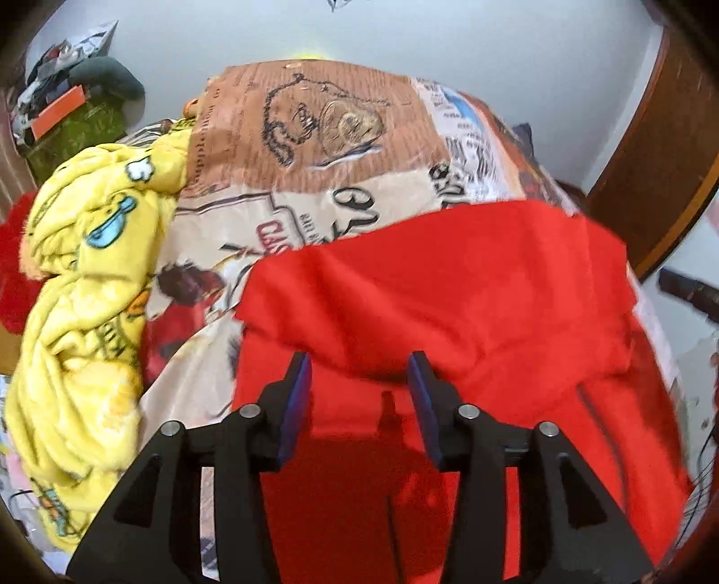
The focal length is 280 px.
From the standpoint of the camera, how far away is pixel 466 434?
68 millimetres

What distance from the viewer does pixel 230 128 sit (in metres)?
0.304

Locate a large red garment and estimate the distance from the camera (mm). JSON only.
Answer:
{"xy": [450, 279], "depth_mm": 201}

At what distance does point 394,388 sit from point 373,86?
56.5 centimetres

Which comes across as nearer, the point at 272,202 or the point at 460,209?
the point at 460,209

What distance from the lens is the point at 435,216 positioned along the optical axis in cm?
24.1

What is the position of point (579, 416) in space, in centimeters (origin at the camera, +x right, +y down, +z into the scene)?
(17.0, 9.8, 14.6)

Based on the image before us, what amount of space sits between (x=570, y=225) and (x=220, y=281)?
39.0 cm

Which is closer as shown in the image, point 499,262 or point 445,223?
point 499,262

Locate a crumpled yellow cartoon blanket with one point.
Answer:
[81,279]

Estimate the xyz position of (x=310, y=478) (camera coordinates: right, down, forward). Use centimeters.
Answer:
(-3.0, 11.4, 13.7)

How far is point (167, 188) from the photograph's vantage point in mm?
275

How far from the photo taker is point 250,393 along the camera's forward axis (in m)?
0.180

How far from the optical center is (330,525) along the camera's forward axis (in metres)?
0.117

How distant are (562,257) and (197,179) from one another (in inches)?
17.84

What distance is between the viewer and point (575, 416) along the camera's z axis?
0.146 metres

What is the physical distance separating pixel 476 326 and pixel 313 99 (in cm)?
41.0

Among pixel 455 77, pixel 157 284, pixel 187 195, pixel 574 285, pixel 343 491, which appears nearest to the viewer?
pixel 343 491

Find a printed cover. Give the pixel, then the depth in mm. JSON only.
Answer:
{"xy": [324, 135], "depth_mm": 389}

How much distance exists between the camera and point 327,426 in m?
0.161
